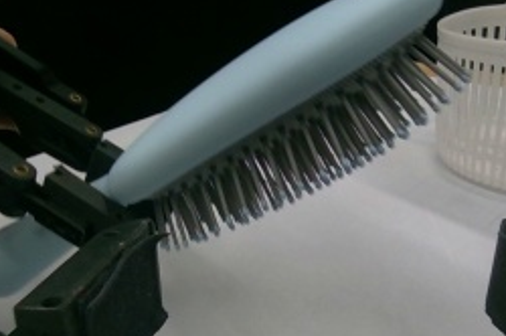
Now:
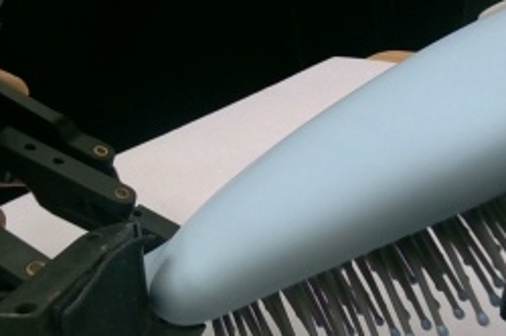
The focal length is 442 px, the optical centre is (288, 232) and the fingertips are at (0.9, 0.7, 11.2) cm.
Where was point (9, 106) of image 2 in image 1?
[0, 53]
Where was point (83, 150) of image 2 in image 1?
[61, 95]
